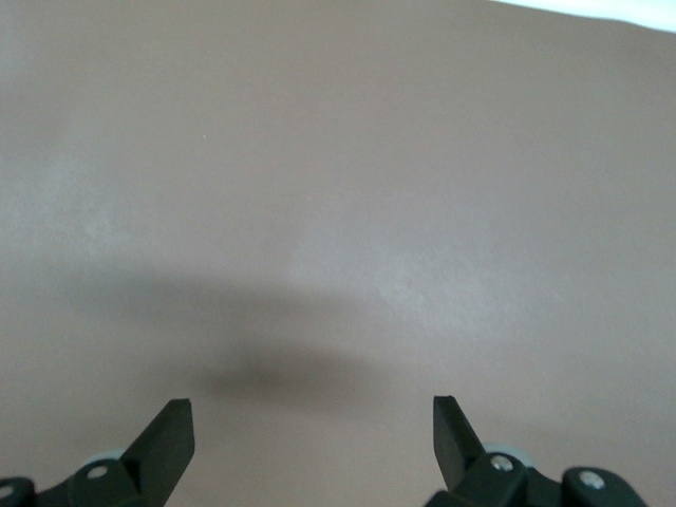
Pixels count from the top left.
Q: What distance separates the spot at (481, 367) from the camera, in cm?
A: I'd estimate 31.3 cm.
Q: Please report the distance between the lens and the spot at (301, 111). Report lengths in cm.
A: The camera is 33.7 cm from the spot at (301, 111).
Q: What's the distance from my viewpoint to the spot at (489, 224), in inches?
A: The depth is 12.8 in.
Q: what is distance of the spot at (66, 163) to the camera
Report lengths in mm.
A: 334 mm or so.
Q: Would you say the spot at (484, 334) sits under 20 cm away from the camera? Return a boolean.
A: false
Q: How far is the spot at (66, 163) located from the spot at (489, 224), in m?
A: Straight line: 0.349 m.
